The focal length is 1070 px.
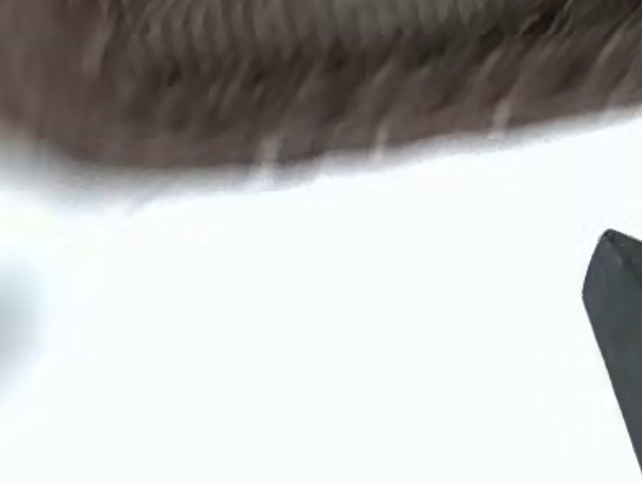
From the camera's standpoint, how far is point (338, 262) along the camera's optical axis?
0.306 metres

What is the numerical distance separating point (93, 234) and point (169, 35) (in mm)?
60

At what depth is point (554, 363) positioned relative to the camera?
0.322 metres

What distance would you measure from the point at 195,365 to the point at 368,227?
0.064 metres

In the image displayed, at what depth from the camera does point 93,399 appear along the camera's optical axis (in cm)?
27.7

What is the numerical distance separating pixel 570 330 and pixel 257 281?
0.094m

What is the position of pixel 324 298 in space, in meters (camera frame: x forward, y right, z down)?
(0.303, 0.000, 0.016)

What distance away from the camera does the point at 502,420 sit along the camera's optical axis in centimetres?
31.4

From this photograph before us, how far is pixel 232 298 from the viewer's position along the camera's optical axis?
0.294 m

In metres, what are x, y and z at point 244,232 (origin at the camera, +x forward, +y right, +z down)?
(0.299, -0.022, -0.002)

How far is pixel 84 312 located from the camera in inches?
11.02

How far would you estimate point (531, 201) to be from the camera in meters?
0.329

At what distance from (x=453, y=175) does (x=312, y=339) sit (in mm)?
64

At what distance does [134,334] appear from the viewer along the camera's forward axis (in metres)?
0.284

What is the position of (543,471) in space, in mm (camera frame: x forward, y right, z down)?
(315, 61, 66)

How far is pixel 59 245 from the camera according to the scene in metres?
0.281
